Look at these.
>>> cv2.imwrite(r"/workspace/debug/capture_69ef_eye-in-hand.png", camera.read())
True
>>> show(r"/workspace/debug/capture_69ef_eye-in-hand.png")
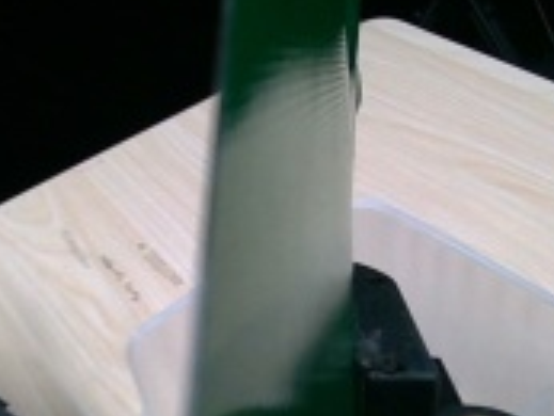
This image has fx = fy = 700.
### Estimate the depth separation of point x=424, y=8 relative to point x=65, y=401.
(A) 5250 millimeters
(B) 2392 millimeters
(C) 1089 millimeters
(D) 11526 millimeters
(C) 1089 millimeters

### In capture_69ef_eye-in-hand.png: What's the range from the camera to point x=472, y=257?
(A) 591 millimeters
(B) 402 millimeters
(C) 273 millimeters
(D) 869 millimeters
(C) 273 millimeters

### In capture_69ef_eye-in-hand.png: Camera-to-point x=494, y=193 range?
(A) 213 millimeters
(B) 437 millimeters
(B) 437 millimeters

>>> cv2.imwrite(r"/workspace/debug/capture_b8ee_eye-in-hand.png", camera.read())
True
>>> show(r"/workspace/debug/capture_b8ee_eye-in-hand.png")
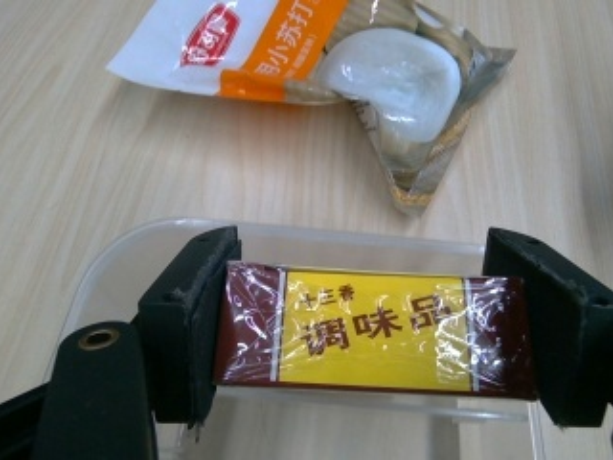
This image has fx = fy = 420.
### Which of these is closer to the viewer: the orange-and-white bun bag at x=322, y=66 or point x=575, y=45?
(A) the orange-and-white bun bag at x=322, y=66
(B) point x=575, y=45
(A) the orange-and-white bun bag at x=322, y=66

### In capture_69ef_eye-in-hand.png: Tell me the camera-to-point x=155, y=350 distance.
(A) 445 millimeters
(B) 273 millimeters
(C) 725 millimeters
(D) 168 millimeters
(B) 273 millimeters

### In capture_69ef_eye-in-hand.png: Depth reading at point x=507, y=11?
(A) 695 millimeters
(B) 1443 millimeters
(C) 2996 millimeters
(B) 1443 millimeters

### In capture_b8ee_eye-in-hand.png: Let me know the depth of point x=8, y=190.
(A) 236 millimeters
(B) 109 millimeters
(A) 236 millimeters

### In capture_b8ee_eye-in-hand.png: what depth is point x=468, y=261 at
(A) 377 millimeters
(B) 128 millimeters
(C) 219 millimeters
(C) 219 millimeters

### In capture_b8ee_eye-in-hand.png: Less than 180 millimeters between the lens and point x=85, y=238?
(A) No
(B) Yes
(A) No

